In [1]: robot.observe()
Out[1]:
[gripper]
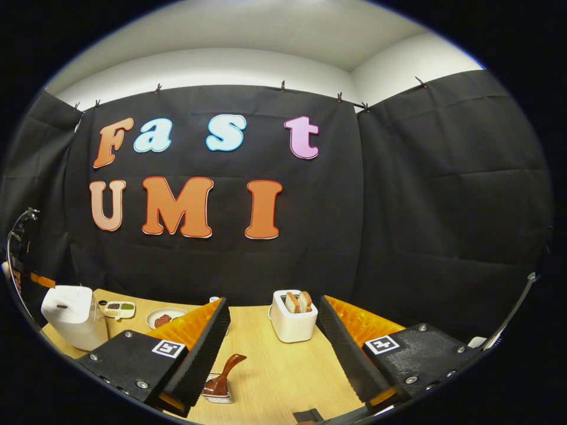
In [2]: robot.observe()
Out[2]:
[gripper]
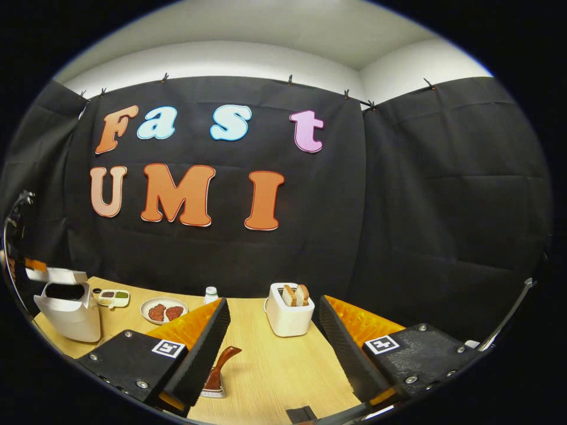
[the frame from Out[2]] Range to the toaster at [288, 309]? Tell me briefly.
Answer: Approximately 489 millimeters.
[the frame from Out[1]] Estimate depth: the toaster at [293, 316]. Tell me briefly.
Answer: Roughly 484 millimeters from the viewpoint.
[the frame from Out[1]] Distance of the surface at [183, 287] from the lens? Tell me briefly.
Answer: Its depth is about 775 millimeters.
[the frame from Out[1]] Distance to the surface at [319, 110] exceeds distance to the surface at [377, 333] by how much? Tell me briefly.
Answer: The surface at [319, 110] is 845 millimeters farther back.
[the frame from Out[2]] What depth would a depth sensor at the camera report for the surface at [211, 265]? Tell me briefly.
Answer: Around 819 millimeters.
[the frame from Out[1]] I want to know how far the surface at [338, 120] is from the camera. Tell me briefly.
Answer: That's 944 millimeters.
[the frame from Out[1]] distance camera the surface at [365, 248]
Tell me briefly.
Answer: About 892 millimeters.
